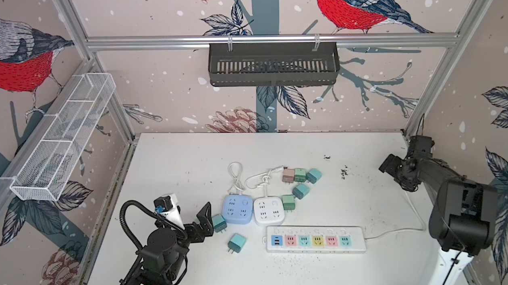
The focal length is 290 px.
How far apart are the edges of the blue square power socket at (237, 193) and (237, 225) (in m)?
0.107
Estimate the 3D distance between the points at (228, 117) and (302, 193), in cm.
45.0
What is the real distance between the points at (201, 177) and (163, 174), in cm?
14.6
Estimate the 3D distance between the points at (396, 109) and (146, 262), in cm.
107.7
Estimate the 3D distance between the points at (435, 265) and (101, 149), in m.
1.089
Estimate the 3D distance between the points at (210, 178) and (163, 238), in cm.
50.2
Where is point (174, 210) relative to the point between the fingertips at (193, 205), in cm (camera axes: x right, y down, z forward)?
-2.3, -0.7, -10.9
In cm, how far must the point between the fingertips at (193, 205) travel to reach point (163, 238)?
20.1
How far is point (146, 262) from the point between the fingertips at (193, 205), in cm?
22.8
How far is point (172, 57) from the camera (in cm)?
102.0
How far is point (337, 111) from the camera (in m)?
1.209
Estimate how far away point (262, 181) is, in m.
1.064
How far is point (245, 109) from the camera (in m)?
1.194
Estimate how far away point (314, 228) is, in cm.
93.0
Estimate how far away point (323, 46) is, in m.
0.931
